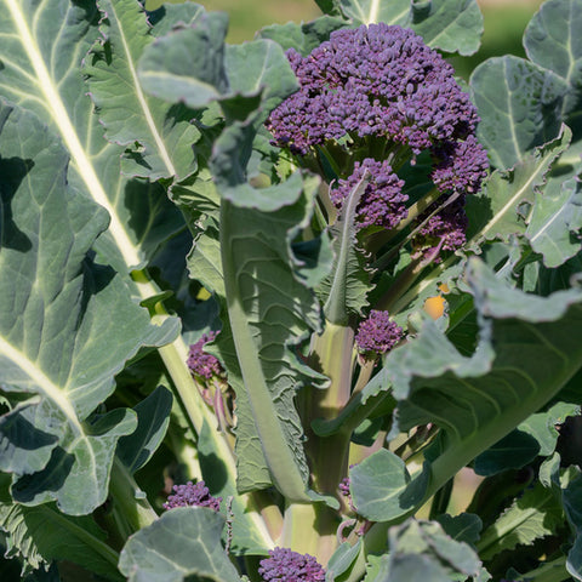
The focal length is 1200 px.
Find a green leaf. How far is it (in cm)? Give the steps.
Position in the image: (270, 335)
Edge pixels: (280, 187), (287, 497)
Size in pixels = √((287 - 280)² + (497 - 187)²) = 310 px
True size ≈ 14.0 cm
Depth = focal length × true size / size in pixels = 1200 × 14.0 / 310 = 54.2 cm
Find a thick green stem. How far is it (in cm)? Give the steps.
Position in the image: (311, 530)
Edge pixels: (287, 507), (332, 552)
Size in pixels = √((332 - 287)² + (552 - 507)²) = 64 px
True size ≈ 3.3 cm
Depth = focal length × true size / size in pixels = 1200 × 3.3 / 64 = 61.9 cm
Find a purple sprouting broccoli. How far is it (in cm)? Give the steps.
Position in the image: (383, 125)
Edge pixels: (294, 50), (463, 239)
Size in pixels = √((463 - 294)² + (239 - 50)²) = 254 px
True size ≈ 12.7 cm
Depth = focal length × true size / size in pixels = 1200 × 12.7 / 254 = 60.0 cm
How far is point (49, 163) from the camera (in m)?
0.57
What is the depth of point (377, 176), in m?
0.57
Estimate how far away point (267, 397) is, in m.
0.56
